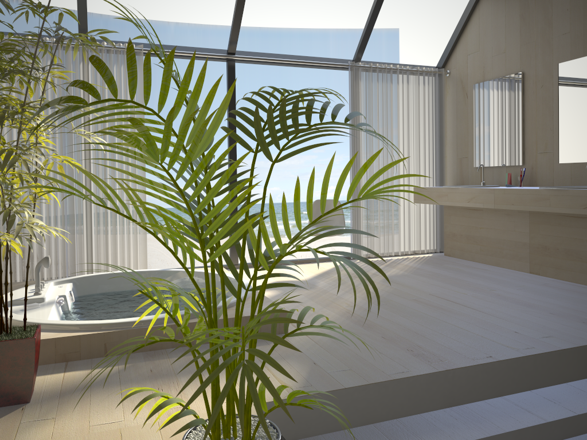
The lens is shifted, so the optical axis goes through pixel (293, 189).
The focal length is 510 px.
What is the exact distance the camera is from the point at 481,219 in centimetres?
512

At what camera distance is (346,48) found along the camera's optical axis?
15716 mm

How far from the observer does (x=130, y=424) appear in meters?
1.82

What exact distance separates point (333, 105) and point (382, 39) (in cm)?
255

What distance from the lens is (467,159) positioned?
5.49 meters

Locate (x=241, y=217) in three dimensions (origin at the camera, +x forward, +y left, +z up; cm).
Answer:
(1543, 158, -86)

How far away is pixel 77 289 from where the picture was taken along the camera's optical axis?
3828 millimetres

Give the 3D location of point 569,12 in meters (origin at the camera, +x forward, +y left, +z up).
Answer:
(4.27, -2.32, 1.49)

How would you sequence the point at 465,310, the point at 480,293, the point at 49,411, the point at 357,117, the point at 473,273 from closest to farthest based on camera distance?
1. the point at 49,411
2. the point at 465,310
3. the point at 480,293
4. the point at 473,273
5. the point at 357,117

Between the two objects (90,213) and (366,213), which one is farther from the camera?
(366,213)

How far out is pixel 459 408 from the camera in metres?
2.29

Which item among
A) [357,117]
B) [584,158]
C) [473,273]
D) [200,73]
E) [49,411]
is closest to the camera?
[200,73]

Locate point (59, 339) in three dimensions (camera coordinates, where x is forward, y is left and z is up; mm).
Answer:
(2456, 1130, -726)

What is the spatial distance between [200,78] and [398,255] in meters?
4.94

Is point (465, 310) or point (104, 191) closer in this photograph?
point (104, 191)

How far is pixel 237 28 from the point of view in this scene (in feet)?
15.7

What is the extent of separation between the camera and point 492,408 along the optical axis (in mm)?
2288

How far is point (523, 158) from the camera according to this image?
15.6 ft

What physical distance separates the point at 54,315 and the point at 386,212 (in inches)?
138

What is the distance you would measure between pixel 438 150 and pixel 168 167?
5.10m

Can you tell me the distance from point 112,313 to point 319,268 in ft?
7.24

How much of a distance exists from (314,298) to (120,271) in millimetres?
1573

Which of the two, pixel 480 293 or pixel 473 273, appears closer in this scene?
pixel 480 293
